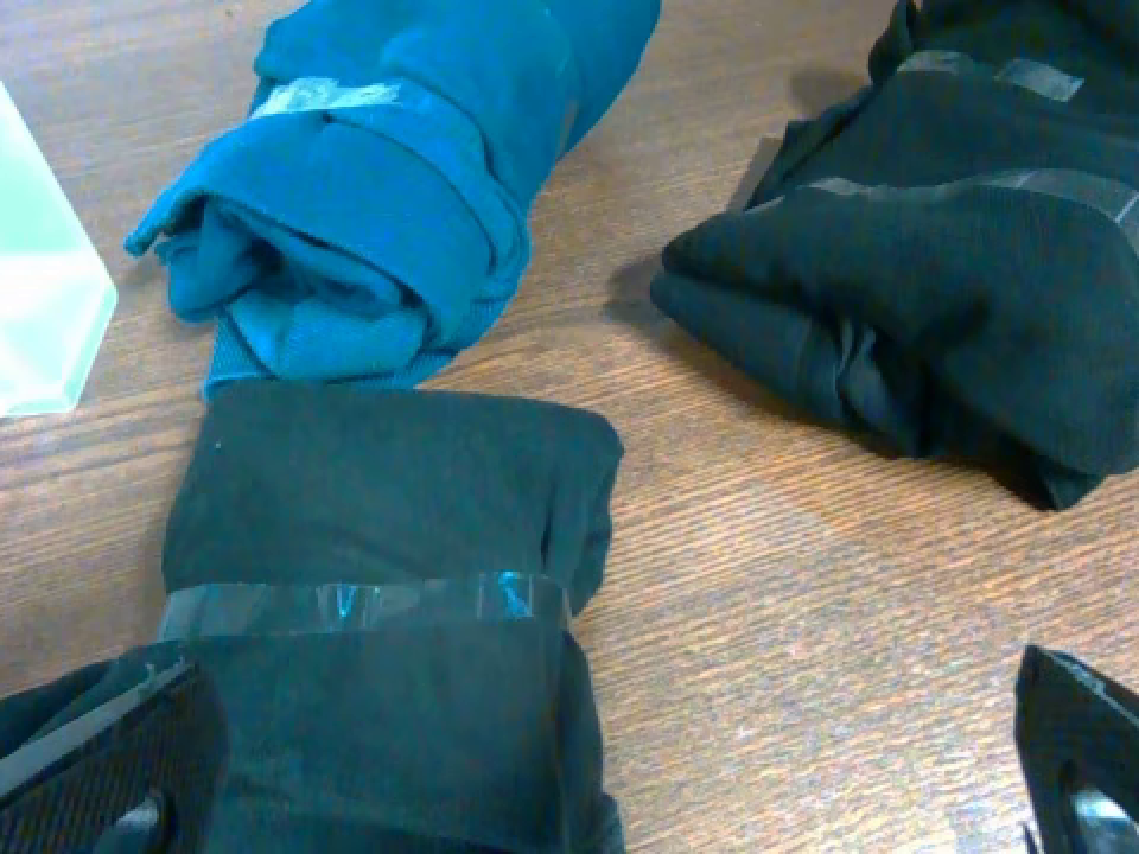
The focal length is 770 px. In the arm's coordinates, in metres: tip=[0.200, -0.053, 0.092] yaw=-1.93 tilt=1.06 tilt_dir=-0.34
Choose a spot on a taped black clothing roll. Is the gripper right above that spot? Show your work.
Taped black clothing roll: pixel (933, 285)
Going straight down, the gripper lands at: (596, 819)
Gap right in the image: about 0.092 m
Gap up in the image: about 0.127 m
Image right, in the arm's axes = (cos(yaw), sin(yaw)) = (cos(-1.93), sin(-1.93)) = (-0.352, -0.936)
Image up, in the arm's axes = (-sin(yaw), cos(yaw)) = (0.936, -0.352)
Move = gap right * image right + gap up * image up = 0.092 * (-0.352, -0.936) + 0.127 * (0.936, -0.352) = (0.086, -0.131) m
Goal = tip + move = (0.200, -0.053) + (0.086, -0.131) = (0.286, -0.184) m
Distance to move = sqrt(0.086^2 + (-0.131)^2) = 0.157 m
Lined up (within 0.02 m)? 0.157 >= 0.02, so no
